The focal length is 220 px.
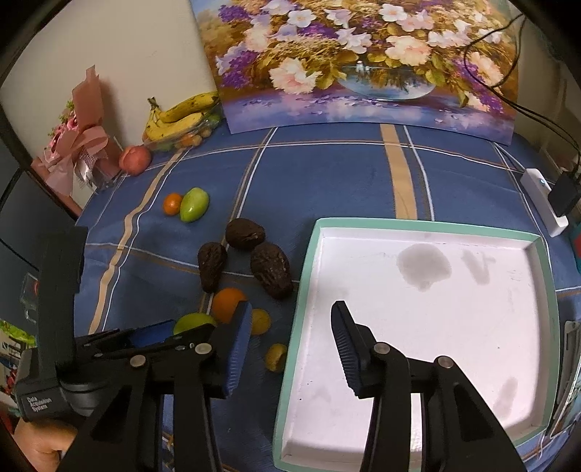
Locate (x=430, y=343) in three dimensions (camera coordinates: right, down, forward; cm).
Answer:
(12.4, 8.3, 15.5)

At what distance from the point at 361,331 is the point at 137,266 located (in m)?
0.325

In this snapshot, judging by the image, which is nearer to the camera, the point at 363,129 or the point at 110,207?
the point at 363,129

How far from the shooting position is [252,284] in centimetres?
22.7

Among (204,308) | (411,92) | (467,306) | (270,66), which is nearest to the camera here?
(467,306)

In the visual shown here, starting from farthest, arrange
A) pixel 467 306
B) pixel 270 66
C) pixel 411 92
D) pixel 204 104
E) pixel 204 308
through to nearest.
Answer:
pixel 204 104 → pixel 270 66 → pixel 411 92 → pixel 204 308 → pixel 467 306

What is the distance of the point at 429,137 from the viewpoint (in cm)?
28.0

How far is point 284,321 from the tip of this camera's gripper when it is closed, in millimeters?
77

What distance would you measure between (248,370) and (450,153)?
393mm

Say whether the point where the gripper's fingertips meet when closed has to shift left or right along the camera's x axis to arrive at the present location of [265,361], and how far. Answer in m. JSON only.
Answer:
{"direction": "left", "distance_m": 0.021}

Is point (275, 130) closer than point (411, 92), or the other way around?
point (411, 92)

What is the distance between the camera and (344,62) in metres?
0.254

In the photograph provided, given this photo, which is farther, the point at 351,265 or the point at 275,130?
the point at 275,130

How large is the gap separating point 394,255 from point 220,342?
0.603 ft

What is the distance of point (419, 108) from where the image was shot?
0.274 meters

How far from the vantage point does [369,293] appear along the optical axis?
0.632 ft

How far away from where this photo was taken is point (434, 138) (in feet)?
0.907

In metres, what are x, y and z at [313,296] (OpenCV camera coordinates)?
(0.023, 0.044, 0.203)

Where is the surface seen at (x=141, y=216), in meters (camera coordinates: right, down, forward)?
(-0.266, -0.058, 0.334)

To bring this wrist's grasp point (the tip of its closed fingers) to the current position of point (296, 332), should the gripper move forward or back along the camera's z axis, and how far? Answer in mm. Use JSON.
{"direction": "forward", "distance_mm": 39}

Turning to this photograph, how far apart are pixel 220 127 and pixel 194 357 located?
0.501 m

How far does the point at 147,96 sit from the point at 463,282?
743 millimetres

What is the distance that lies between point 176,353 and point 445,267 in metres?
0.230

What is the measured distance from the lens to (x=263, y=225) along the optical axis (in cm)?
26.0

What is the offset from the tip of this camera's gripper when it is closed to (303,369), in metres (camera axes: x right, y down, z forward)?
(0.011, 0.067, 0.042)

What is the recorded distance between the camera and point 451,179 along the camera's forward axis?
22.8 centimetres

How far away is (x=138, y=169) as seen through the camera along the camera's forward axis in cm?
42.2
